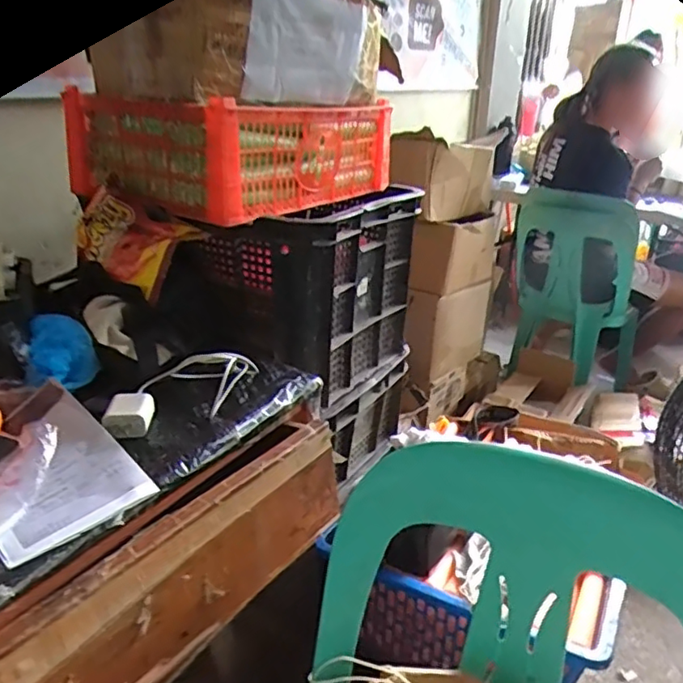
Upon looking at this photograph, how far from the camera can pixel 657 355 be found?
2445 millimetres

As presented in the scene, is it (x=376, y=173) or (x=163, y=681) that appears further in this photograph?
(x=376, y=173)

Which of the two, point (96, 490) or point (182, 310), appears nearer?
point (96, 490)

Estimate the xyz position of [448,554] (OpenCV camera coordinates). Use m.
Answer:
(0.163, 0.324, 0.900)

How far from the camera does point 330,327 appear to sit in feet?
2.849

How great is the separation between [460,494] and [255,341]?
373 millimetres

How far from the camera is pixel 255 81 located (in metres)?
0.836

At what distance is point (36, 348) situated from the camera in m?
0.643

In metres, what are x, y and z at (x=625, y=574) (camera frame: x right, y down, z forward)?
(0.265, 0.218, 0.552)

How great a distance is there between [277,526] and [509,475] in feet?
0.816

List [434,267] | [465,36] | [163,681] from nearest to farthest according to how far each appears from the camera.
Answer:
[163,681], [434,267], [465,36]

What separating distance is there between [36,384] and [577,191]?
1796 mm

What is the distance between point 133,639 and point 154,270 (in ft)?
1.508

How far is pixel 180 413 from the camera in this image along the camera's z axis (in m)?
0.647

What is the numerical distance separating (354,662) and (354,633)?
29 millimetres

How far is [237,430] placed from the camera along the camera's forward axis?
629 millimetres

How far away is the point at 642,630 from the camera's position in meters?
1.314

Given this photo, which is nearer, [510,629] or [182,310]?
[510,629]

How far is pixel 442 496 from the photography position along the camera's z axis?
1.996 feet

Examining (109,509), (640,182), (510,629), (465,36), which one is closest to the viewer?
(109,509)

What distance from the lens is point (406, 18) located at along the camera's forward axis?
213.1 cm

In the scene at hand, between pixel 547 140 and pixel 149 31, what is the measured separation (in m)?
1.509

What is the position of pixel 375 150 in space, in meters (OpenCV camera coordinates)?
(0.061, -0.350, 1.082)
